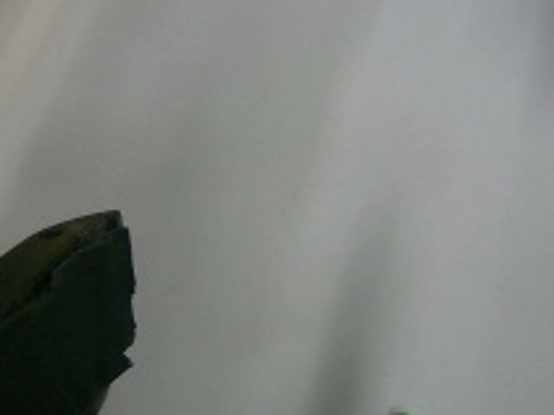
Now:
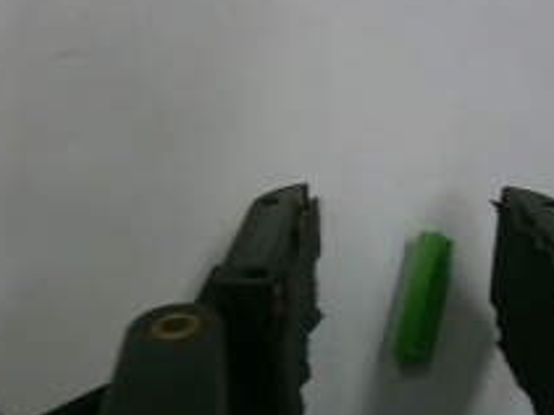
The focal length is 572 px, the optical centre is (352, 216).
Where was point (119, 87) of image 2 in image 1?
[206, 313]
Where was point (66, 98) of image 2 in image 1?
[174, 322]
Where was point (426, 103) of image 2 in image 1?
[403, 316]
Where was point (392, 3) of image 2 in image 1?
[382, 241]
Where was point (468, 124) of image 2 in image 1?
[430, 330]
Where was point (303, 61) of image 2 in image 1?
[323, 288]
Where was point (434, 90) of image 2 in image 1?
[408, 306]
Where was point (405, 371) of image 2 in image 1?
out of view
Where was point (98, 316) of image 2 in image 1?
out of view
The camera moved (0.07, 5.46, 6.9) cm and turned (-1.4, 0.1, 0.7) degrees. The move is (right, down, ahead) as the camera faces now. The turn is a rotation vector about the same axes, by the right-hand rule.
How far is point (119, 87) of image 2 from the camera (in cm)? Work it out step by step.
Same point in image 1: (206, 313)
Lens distortion: small
With the camera's turn undone = (206, 313) rotated by (1.4, -0.1, -0.7) degrees = (207, 300)
Parallax in y = 300 − 87 = 213 px
Pixels from centre = 300 − 216 = 84 px
Depth = (focal length × move down − pixels from centre × move ahead) ÷ parallax = (572 × 5.46 − 84 × 6.9) ÷ 213 = (3123.12 − 579.6) ÷ 213 = 2543.52 ÷ 213 = 11.9 cm
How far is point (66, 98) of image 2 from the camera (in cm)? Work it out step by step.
Same point in image 1: (174, 322)
Lens distortion: small
With the camera's turn undone = (174, 322) rotated by (1.4, -0.1, -0.7) degrees = (175, 310)
Parallax in y = 310 − 98 = 212 px
Pixels from centre = 310 − 216 = 94 px
Depth = (focal length × move down − pixels from centre × move ahead) ÷ parallax = (572 × 5.46 − 94 × 6.9) ÷ 212 = (3123.12 − 648.6) ÷ 212 = 2474.52 ÷ 212 = 11.7 cm
